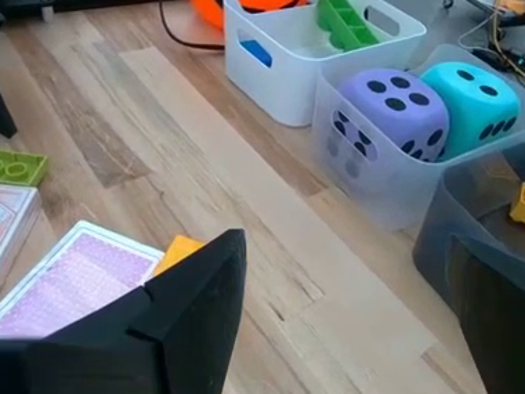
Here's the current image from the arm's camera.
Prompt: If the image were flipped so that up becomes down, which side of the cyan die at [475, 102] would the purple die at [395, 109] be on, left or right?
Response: left

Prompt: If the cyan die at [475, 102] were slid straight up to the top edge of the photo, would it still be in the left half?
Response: no

